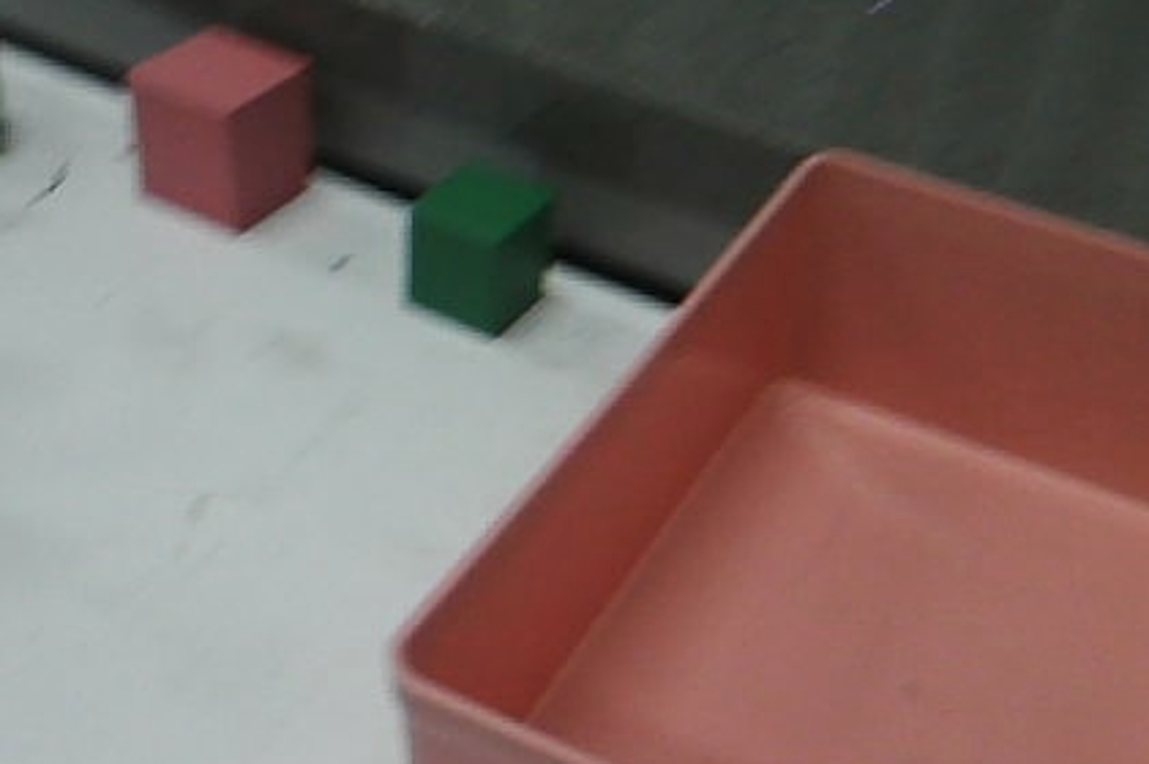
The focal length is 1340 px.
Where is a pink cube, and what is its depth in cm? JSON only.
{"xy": [222, 99], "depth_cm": 60.8}
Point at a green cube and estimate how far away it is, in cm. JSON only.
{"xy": [481, 222], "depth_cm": 57.7}
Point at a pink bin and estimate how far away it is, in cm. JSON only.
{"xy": [962, 596], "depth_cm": 50.4}
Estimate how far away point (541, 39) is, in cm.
59.6
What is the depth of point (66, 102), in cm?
72.0
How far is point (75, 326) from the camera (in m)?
0.587
